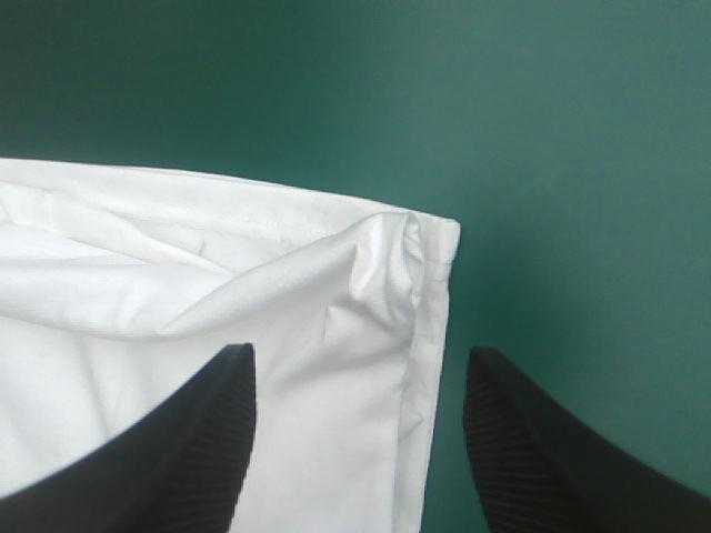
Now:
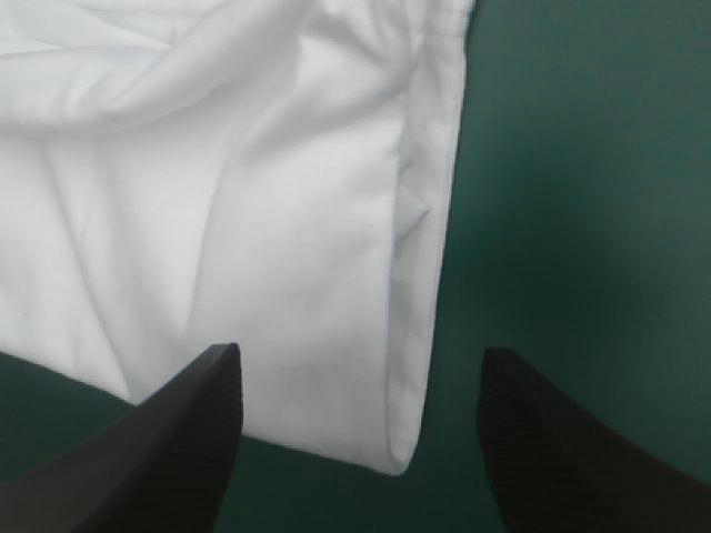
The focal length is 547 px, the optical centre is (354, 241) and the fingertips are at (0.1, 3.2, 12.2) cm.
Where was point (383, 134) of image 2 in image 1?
[391, 374]
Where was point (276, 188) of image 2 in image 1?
[301, 411]
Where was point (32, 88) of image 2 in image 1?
[86, 298]
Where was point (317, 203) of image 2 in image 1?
[337, 424]
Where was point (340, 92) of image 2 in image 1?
[361, 345]
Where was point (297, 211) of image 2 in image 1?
[321, 428]
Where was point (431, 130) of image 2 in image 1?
[422, 348]
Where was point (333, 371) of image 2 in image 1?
out of view
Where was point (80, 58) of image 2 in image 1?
[131, 276]
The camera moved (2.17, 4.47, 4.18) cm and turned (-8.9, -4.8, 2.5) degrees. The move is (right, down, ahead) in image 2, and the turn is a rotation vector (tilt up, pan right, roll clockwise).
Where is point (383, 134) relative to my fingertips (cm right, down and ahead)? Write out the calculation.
Same point in image 1: (391, 374)
Lens distortion: small
Corrected for the turn = (391, 374) rotated by (8.9, 4.8, -2.5) degrees = (440, 285)
Parallax in y = 285 - 134 = 151 px
Pixels from centre = 285 - 241 = 44 px
Depth = (focal length · move down - pixels from centre · move ahead) / parallax = (547 · 4.47 - 44 · 4.18) / 151 = (2445.09 - 183.92) / 151 = 2261.17 / 151 = 15.0 cm
Right of the camera = (x - centre x) · depth / focal length = (383 - 354) · 15.0 / 547 = 0.8 cm
Down from the camera = (y - centre y) · depth / focal length = (134 - 241) · 15.0 / 547 = -2.9 cm
From the fingertips = (right, down, depth) - fingertips = (0.8, -2.9, 15.0) - (0.1, 3.2, 12.2) = (0.7, -6.1, 2.8) cm
Is that point where the fingertips would close? no
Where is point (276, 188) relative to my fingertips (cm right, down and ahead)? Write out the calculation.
Same point in image 1: (301, 411)
Lens distortion: small
Corrected for the turn = (301, 411) rotated by (8.9, 4.8, -2.5) degrees = (353, 322)
Parallax in y = 322 - 188 = 134 px
Pixels from centre = 322 - 241 = 81 px
Depth = (focal length · move down - pixels from centre · move ahead) / parallax = (547 · 4.47 - 81 · 4.18) / 134 = (2445.09 - 338.58) / 134 = 2106.51 / 134 = 15.7 cm
Right of the camera = (x - centre x) · depth / focal length = (276 - 354) · 15.7 / 547 = -2.2 cm
Down from the camera = (y - centre y) · depth / focal length = (188 - 241) · 15.7 / 547 = -1.5 cm
From the fingertips = (right, down, depth) - fingertips = (-2.2, -1.5, 15.7) - (0.1, 3.2, 12.2) = (-2.3, -4.7, 3.5) cm
Is that point where the fingertips would close? no
